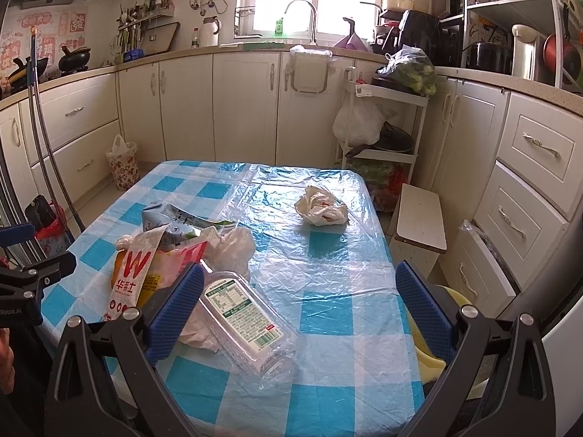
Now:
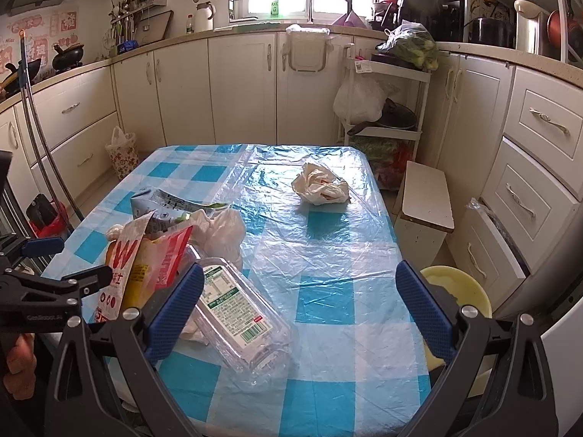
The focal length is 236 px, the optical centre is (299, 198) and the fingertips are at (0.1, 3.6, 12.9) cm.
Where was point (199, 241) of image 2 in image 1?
[209, 255]
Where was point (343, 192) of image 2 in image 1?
[343, 214]
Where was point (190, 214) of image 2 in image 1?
[201, 230]
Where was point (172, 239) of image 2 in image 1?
[187, 253]
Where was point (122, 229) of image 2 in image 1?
[132, 239]
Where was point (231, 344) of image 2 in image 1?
[245, 349]
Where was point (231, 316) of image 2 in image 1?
[245, 324]
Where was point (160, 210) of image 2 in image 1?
[171, 224]
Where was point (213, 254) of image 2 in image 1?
[224, 268]
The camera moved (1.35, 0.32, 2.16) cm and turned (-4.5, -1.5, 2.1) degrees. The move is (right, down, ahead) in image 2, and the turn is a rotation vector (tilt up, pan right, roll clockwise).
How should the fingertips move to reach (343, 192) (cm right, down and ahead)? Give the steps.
In image 1: (343, 214)
Lens distortion: small
Corrected for the turn = (343, 214) rotated by (4.5, 1.5, -2.1) degrees = (350, 194)
Parallax in x = 350 - 343 = 7 px, too small to triangulate
Estimated depth ≈ 34.2 cm
Right of the camera = (x - centre x) × depth / focal length = (343 - 299) × 34.2 / 236 = 6.4 cm
Down from the camera = (y - centre y) × depth / focal length = (192 - 198) × 34.2 / 236 = -0.9 cm
Offset = (right, down, depth) - fingertips = (6.4, -0.9, 34.2) - (0.1, 3.6, 12.9) = (6.3, -4.5, 21.3) cm
Between the fingers? no
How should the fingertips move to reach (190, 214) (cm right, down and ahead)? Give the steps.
In image 1: (201, 230)
Lens distortion: too large to triangulate
Estimated depth ≈ 24.8 cm
Right of the camera ≈ -12.5 cm
Down from the camera ≈ 1.8 cm
Offset = (right, down, depth) - fingertips = (-12.5, 1.8, 24.8) - (0.1, 3.6, 12.9) = (-12.6, -1.8, 11.9) cm
Between the fingers? no
